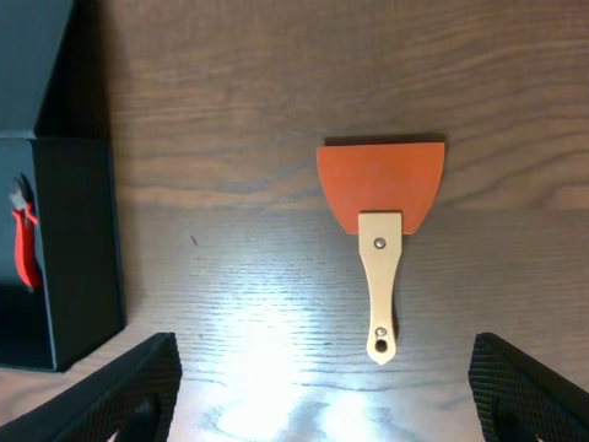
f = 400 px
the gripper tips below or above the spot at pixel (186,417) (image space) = above
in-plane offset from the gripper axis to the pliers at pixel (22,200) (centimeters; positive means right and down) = (-28.2, 6.6)
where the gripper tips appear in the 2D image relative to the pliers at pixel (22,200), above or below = below
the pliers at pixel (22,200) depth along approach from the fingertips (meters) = 0.268
